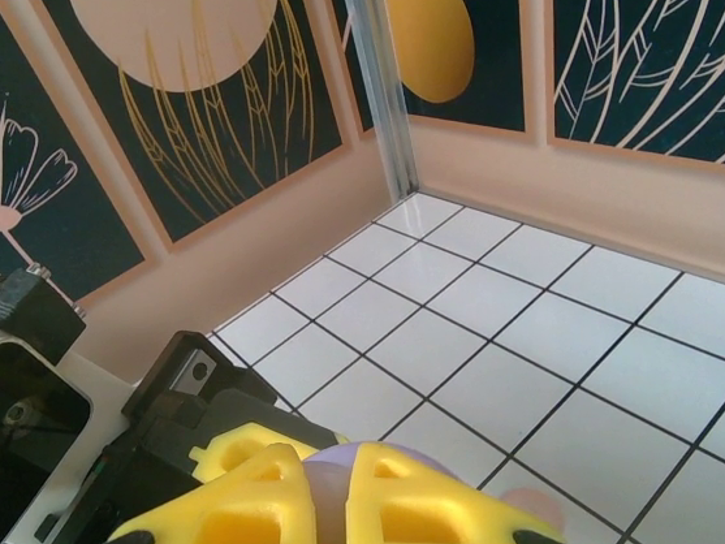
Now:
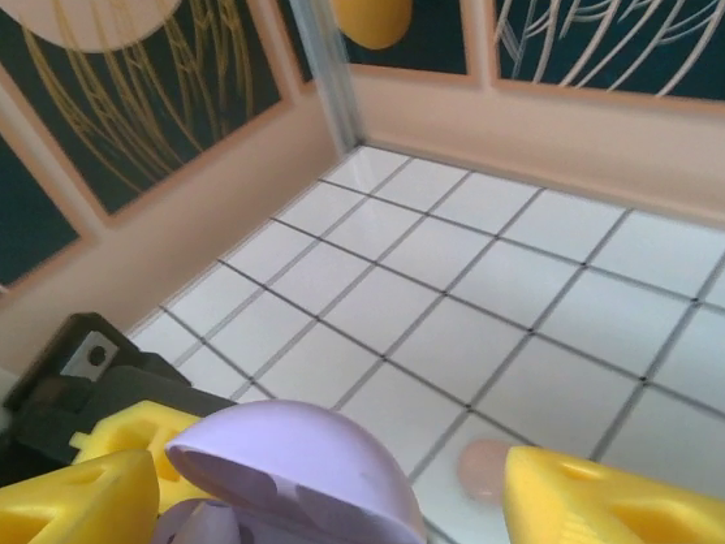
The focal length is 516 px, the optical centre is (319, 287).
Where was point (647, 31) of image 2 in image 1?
[707, 101]
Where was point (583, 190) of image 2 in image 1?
[636, 250]
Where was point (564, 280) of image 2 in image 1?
[613, 337]
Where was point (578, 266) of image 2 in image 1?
[628, 324]
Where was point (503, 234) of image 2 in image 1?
[552, 288]
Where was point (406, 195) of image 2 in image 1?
[456, 243]
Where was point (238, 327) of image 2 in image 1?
[284, 356]
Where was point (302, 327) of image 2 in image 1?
[346, 361]
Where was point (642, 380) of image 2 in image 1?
[691, 445]
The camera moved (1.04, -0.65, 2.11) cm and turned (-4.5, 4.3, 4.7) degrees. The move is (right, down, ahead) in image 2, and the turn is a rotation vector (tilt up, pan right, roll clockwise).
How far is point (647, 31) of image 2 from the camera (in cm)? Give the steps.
Match in image 1: (707, 101)
Lens distortion: small
Corrected for the turn = (707, 101) rotated by (4.5, -4.3, -4.7) degrees = (644, 35)
Shift in y = 35 − 31 = 4 px, too small to triangulate
Estimated depth ≈ 46.5 cm
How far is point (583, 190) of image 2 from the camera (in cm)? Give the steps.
Match in image 1: (636, 250)
Lens distortion: small
Corrected for the turn = (636, 250) rotated by (4.5, -4.3, -4.7) degrees = (582, 188)
Shift in y = 188 − 190 = -2 px, too small to triangulate
Estimated depth ≈ 59.8 cm
